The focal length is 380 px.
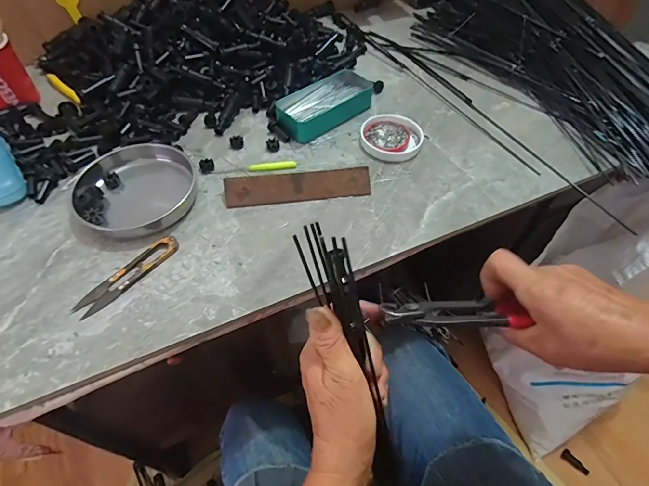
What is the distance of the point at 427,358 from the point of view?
0.557 m

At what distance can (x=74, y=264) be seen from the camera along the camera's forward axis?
17.02 inches

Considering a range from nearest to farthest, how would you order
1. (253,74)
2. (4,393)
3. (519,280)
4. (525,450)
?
(519,280) < (4,393) < (253,74) < (525,450)

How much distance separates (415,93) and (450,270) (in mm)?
603

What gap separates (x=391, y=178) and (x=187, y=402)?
47.3 cm

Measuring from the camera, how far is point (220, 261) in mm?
435

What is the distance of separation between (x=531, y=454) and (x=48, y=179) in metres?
1.236

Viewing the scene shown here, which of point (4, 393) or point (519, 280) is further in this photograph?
point (4, 393)

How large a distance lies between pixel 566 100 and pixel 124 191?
0.679 metres

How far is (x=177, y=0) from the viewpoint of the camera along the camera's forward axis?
0.663 metres

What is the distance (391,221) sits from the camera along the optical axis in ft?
1.551

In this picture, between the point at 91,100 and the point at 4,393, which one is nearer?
the point at 4,393

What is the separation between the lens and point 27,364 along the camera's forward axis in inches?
14.40

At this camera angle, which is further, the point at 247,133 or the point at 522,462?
the point at 247,133

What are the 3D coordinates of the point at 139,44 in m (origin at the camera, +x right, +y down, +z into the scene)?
(-0.298, -0.320, 0.632)

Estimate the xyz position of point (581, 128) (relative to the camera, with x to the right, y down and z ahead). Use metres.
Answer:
(0.397, -0.176, 0.579)

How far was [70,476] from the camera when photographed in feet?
3.164

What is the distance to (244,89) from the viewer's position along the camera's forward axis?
2.041 ft

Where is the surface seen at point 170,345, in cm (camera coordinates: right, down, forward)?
(-14.8, 9.9, 37.8)

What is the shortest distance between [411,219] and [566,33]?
481mm

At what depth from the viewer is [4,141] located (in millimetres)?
540

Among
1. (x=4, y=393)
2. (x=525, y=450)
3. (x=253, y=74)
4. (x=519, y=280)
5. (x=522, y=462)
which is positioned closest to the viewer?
(x=519, y=280)

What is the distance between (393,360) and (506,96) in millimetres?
479
